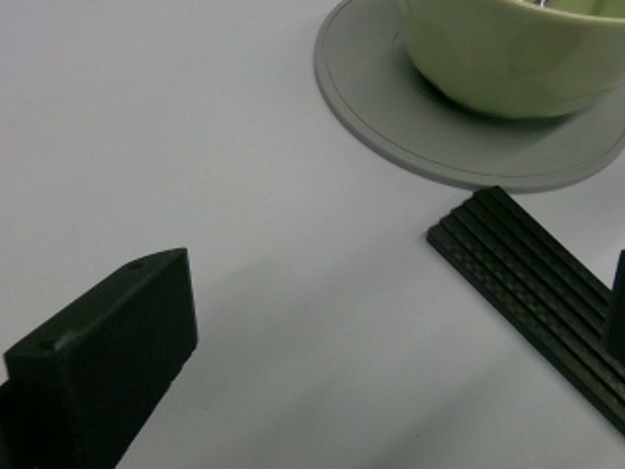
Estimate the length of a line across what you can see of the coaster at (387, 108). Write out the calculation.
True size: about 14.3 cm
Edges: (313, 59), (616, 157)
Size in the image = sqrt((616 - 313)^2 + (157 - 59)^2) = 318 px
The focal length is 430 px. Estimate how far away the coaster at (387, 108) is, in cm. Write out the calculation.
Distance = focal length * true size / size in the image = 430 * 14.3 / 318 = 19.3 cm
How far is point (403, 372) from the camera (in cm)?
13.3
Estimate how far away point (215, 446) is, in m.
0.12
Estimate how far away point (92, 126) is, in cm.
17.7
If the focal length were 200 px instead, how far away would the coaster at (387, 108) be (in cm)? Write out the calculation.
Distance = focal length * true size / size in the image = 200 * 14.3 / 318 = 9.0 cm
